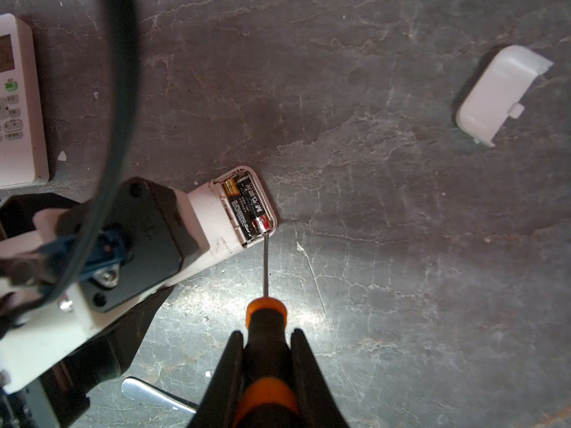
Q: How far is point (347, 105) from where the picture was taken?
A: Looks like 0.179m.
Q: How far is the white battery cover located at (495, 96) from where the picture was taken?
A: Looks like 0.168m.
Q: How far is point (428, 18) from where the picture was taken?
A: Looks like 0.173m.
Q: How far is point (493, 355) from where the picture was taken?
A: Looks like 0.185m.
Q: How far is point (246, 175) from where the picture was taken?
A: Looks like 0.177m.
